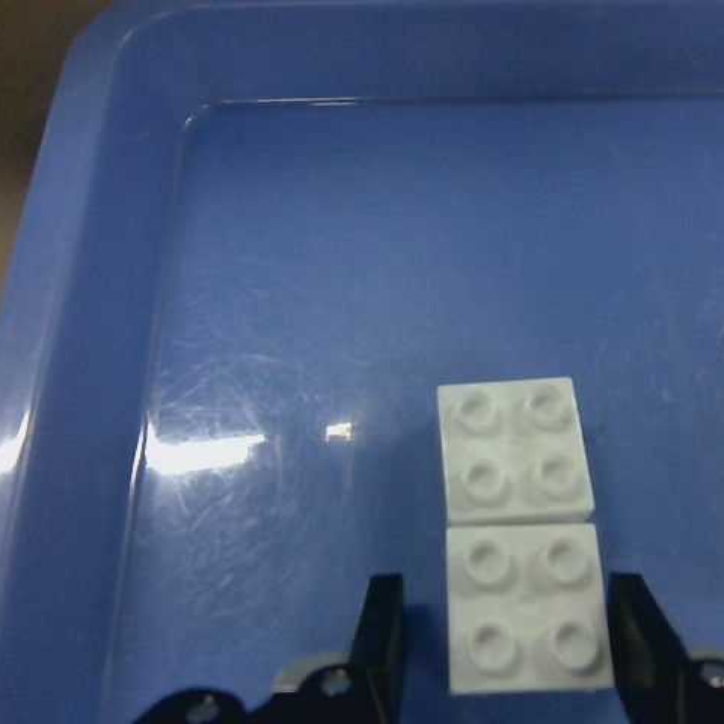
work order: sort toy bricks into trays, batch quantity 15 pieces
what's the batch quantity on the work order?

15 pieces

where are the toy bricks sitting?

in the blue tray

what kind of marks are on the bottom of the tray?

it has lots of fine, light scratches and some shiny glare spots.

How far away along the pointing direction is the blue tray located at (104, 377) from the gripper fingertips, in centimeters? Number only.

1.5

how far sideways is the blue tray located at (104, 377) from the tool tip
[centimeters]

left by 9.6

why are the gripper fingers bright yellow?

they aren't yellow, the gripper fingers are black.

